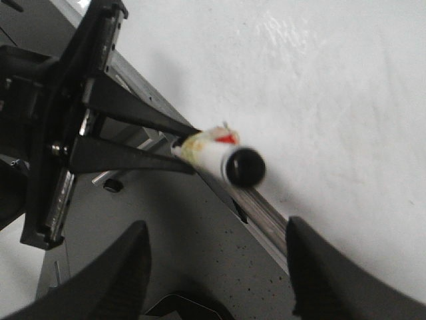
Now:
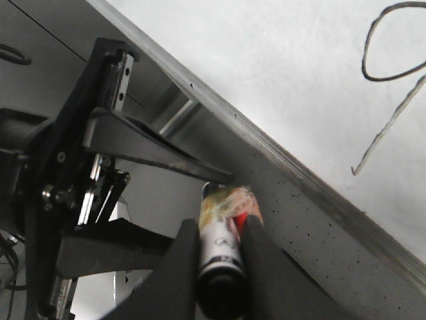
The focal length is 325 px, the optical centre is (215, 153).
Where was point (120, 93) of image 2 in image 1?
moved
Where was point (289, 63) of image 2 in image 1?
[240, 83]
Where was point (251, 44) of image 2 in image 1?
[210, 64]
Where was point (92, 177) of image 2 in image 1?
moved
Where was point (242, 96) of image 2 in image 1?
[196, 112]
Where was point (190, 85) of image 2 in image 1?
[149, 98]
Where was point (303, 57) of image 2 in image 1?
[253, 78]
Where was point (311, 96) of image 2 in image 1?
[256, 114]
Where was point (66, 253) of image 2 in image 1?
moved
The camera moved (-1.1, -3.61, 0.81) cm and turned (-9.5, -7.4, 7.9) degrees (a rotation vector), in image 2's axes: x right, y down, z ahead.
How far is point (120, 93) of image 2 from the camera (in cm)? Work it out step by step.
In image 1: it moved, so can't triangulate
Depth: about 18.9 cm
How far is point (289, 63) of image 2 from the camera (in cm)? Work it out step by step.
In image 1: (240, 83)
Lens distortion: small
Without the rotation = (240, 83) rotated by (9.5, 7.4, -7.9) degrees = (271, 16)
Shift in y = 16 - 63 = -47 px
Pixels from centre = 16 - 153 = -137 px
Depth = (focal length * move down - pixels from centre * move ahead) / shift = (325 * (-3.61) - (-137) * 0.81) / (-47) = (-1173.25 - (-110.97)) / (-47) = -1062.28 / (-47) = 22.6 cm
